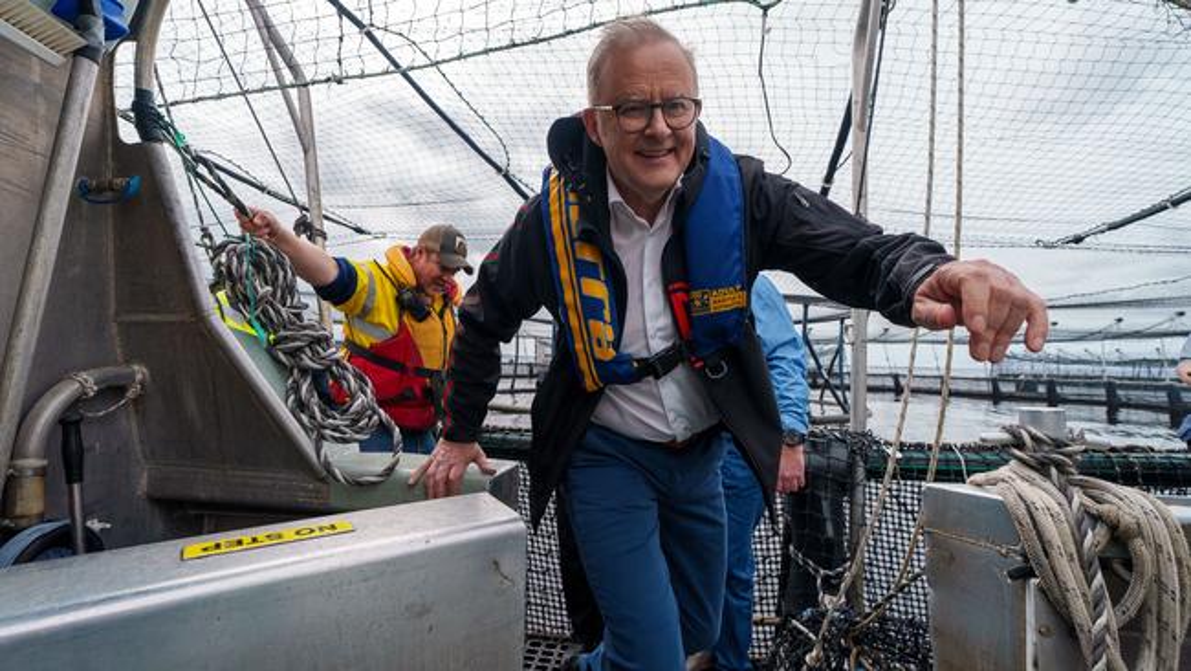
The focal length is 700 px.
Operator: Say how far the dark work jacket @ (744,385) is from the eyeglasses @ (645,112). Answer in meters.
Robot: Roughly 0.41 m in a straight line.
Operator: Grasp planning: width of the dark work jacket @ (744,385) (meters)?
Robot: That'd be about 0.61 m.
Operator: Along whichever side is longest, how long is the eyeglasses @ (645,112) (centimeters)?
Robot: Looks like 14 cm.
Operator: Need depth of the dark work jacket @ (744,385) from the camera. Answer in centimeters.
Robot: Somewhere near 102 cm.
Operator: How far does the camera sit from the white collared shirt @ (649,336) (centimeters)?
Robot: The depth is 102 cm.
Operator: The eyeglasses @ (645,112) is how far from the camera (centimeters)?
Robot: Close to 92 cm.
